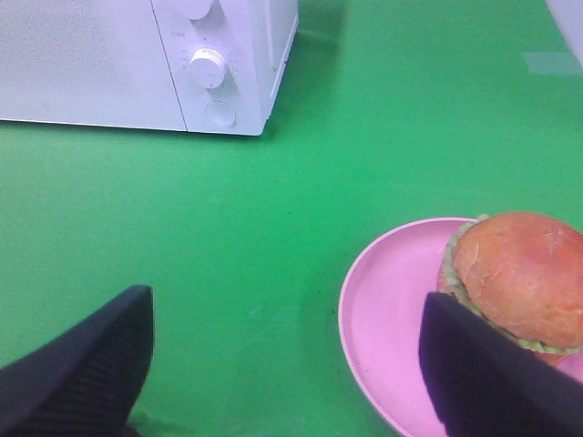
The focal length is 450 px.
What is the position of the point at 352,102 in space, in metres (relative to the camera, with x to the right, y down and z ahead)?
(0.077, -0.128, 0.587)

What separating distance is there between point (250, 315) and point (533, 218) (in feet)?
0.767

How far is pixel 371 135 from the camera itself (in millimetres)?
544

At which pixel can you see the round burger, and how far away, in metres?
(519,272), 0.282 metres

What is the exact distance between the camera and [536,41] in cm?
65.5

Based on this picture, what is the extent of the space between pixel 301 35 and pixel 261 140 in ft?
0.806

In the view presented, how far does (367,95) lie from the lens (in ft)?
1.952

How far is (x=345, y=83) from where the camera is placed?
0.616 meters

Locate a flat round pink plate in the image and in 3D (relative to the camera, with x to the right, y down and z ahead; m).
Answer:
(391, 309), at (0.083, 0.090, 0.380)

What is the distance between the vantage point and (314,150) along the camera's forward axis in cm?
53.1

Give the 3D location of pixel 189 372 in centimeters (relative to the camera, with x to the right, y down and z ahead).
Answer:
(-8.2, 13.7, 36.7)

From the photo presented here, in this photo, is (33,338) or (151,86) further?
(151,86)

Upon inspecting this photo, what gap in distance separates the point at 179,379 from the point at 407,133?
1.193 feet

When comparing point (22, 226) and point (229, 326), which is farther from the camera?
point (22, 226)

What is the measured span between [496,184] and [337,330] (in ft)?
0.782

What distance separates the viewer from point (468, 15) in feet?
2.342

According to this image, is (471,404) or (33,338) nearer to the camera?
(471,404)

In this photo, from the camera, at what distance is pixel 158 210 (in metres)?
0.482

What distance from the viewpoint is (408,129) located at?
1.793 ft
